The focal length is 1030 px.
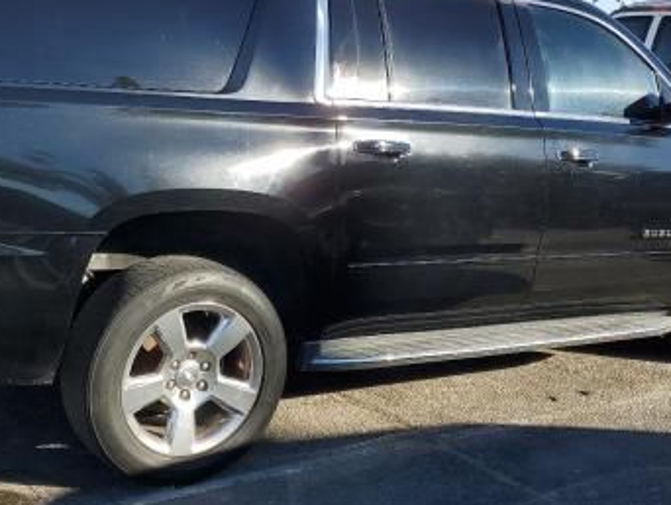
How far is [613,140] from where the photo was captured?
4.83 m

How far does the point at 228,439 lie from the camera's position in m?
3.89

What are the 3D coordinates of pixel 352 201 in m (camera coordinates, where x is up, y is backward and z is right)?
(0.20, -4.02, 0.06)

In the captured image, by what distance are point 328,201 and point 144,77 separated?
2.81 ft

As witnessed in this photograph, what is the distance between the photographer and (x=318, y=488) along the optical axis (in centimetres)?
385

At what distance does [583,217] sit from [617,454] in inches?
42.1

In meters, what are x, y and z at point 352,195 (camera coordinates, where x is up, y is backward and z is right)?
(0.22, -4.02, 0.06)

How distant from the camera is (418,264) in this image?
14.1ft

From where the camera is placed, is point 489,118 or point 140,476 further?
point 489,118

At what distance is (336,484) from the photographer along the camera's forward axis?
3897 millimetres

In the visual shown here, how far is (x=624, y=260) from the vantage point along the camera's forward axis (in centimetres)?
499

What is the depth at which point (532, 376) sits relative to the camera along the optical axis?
5.41 metres

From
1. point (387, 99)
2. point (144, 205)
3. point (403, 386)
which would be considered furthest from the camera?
point (403, 386)

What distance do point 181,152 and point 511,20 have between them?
5.96ft

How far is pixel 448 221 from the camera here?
4.32 metres

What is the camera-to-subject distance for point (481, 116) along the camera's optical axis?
443 centimetres

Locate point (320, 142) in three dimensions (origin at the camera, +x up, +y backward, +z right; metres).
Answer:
(0.41, -3.90, -0.06)

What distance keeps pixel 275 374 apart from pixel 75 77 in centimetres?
134

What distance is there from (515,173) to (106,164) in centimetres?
187

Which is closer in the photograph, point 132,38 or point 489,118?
point 132,38

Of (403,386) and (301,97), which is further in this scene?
(403,386)

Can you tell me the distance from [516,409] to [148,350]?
6.31 ft

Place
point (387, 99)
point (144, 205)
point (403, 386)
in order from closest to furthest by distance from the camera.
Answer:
point (144, 205) < point (387, 99) < point (403, 386)
